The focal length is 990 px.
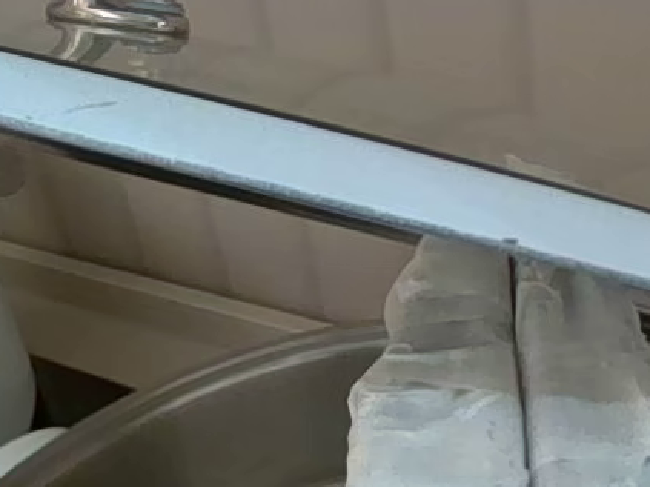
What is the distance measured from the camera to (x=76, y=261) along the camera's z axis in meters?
0.725

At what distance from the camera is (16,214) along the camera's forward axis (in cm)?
74.9

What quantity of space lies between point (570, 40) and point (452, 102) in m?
0.072

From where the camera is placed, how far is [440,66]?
0.463 meters

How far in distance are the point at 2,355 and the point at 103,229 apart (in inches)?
6.66

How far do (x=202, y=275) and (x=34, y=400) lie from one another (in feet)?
0.426

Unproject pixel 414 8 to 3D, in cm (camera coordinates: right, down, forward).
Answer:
(4.1, -10.8, 45.5)

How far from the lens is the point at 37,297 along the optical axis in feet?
2.311

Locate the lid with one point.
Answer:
(301, 159)

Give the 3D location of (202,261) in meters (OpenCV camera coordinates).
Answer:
(-0.078, 0.012, 0.647)

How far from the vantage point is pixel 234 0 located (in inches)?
20.39

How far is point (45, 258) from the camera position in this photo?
73.5cm

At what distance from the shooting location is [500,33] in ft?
1.423

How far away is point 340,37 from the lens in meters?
0.491

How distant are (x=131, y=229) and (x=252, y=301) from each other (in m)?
0.110
